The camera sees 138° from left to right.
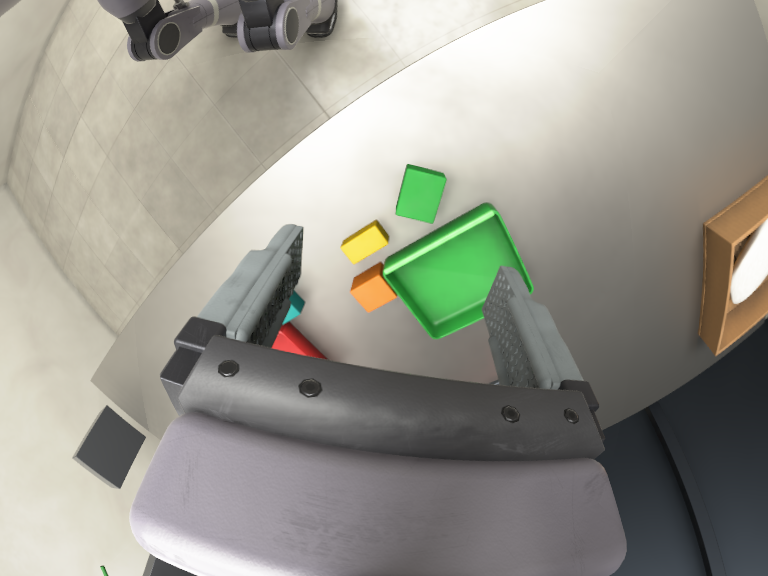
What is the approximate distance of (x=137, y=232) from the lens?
47.24 inches

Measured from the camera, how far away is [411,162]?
0.305 metres

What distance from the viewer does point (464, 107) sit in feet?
0.885

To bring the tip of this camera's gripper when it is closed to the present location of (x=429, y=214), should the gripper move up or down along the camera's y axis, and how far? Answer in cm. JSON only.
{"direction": "up", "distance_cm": 6.4}

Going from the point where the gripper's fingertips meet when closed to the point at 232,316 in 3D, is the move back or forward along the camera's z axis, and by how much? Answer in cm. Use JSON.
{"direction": "back", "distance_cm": 6.8}

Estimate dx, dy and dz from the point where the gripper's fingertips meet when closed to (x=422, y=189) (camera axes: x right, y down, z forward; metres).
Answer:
(0.030, -0.086, 0.142)

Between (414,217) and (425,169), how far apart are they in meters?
0.050

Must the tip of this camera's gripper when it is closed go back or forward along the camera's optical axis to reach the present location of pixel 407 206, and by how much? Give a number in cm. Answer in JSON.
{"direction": "forward", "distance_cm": 15.2}

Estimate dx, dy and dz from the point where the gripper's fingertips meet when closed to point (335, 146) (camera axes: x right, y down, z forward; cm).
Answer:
(-5.7, -13.5, 14.7)

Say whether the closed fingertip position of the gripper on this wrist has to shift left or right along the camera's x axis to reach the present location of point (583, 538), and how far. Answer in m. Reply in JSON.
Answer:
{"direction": "right", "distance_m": 0.029}

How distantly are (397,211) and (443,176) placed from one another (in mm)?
57

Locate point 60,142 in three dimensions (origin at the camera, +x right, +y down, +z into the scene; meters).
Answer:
(-1.694, -0.762, 0.913)

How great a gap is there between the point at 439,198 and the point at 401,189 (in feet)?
0.125

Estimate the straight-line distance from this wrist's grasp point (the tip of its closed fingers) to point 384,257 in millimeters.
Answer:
216

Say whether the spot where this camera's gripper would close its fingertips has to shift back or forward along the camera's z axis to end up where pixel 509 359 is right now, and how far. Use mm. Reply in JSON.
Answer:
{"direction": "back", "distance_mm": 35}

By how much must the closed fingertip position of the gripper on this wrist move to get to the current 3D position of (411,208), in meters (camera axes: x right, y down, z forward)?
(0.020, -0.070, 0.153)

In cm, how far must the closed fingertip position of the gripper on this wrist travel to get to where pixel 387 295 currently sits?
20.4

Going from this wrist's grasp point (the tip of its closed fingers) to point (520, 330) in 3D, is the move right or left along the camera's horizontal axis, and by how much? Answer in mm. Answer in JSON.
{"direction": "right", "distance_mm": 44}

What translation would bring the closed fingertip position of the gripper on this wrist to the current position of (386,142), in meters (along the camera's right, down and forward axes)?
(-0.005, -0.136, 0.142)

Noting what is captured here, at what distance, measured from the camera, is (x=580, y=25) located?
201mm
